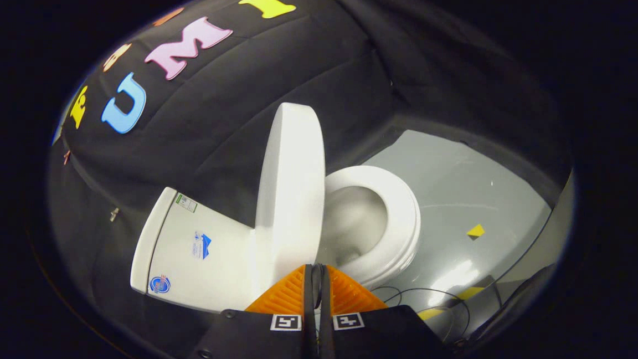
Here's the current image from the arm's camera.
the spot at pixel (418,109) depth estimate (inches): 32
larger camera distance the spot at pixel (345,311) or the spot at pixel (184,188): spot at pixel (184,188)
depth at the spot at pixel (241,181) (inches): 36
